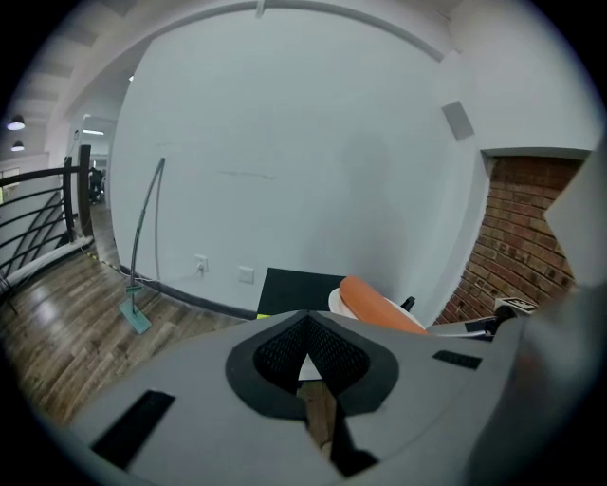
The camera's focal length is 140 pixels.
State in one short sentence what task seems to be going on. No clear task is visible; the gripper is just facing a white wall with a few objects near it.
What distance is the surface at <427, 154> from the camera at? Approximately 563 mm.
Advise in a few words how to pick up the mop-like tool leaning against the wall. Grip it by its long handle.
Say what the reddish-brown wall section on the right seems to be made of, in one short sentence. It seems to be made of bricks.
